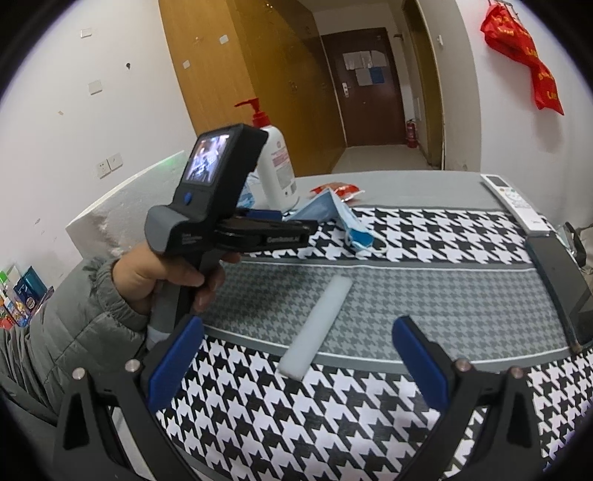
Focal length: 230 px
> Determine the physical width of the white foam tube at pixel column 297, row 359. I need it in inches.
0.8
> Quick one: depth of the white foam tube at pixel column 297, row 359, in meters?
0.162
